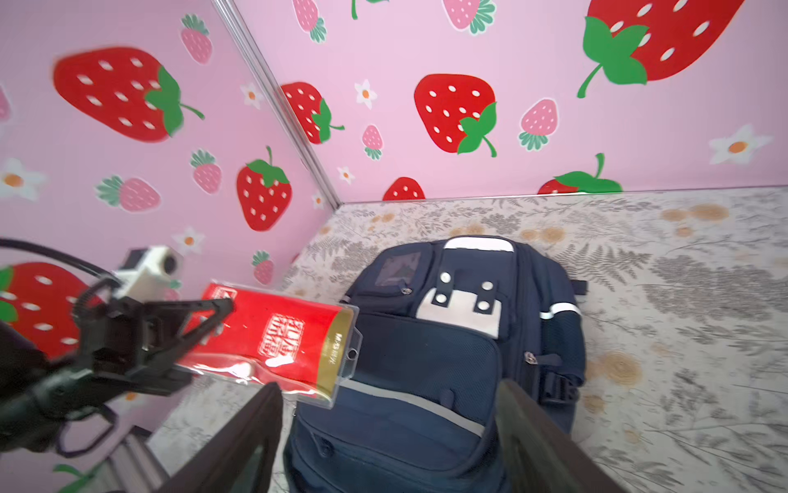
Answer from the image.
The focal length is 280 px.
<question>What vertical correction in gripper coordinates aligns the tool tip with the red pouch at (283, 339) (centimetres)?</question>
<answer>10.9 centimetres down.</answer>
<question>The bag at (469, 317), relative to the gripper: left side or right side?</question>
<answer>Right.</answer>
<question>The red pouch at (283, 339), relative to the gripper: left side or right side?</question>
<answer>Left.</answer>
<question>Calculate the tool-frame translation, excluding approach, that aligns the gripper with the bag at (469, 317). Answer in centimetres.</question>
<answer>10.9 centimetres right, 16.2 centimetres down.</answer>
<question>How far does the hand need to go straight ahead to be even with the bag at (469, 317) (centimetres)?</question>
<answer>22.0 centimetres.</answer>
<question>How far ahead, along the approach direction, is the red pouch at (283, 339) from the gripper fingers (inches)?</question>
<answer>5.2 inches.</answer>
